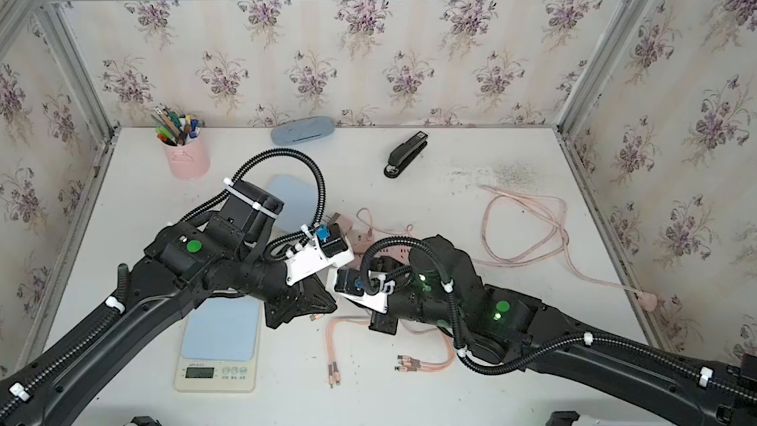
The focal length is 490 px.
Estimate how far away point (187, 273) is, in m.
0.490
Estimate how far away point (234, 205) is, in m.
0.568
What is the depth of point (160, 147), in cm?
106.2
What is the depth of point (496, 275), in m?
0.968
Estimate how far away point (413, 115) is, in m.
1.242
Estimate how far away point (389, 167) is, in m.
1.121
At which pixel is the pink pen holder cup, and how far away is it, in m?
(191, 161), 1.055 m
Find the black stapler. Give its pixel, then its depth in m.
(401, 156), 1.104 m
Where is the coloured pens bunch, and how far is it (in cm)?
(176, 130), 107.4 cm
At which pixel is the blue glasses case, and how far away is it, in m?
(289, 133), 1.169 m
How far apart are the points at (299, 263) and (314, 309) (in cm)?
9.2
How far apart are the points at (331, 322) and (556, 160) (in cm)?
68.8
